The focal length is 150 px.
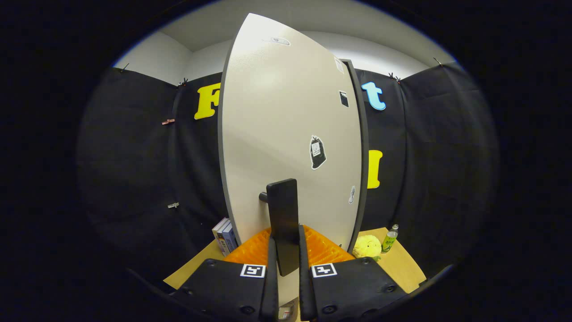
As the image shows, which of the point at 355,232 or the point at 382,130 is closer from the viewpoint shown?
the point at 355,232

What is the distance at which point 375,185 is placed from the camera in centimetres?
87.5

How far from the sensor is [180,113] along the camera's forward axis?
71.8 centimetres

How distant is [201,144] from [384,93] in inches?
51.91

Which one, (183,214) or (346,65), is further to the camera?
(183,214)

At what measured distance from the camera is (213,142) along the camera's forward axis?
761mm

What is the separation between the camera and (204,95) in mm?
716

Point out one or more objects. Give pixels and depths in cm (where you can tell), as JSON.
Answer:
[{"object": "small green bottle", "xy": [390, 239], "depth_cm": 46.5}, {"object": "flat black handle", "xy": [283, 219]}, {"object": "pale grey shoe cabinet door", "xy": [286, 120]}, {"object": "yellow plush toy", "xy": [368, 246], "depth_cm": 49.6}, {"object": "wooden table", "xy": [402, 264]}]

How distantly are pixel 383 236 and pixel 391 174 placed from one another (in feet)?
1.62

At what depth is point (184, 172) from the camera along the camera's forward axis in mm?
750

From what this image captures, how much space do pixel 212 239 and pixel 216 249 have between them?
0.850 ft

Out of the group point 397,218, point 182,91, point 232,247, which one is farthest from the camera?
point 397,218

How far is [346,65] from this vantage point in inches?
11.32

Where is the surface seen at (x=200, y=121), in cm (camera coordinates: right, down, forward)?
(-54.8, -31.9, 73.9)

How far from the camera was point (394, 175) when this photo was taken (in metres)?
0.86

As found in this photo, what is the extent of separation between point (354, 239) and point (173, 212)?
103.0 cm

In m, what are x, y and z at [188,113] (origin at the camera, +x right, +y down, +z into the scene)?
(-0.654, -0.397, 0.723)

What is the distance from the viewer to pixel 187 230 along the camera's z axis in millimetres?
754
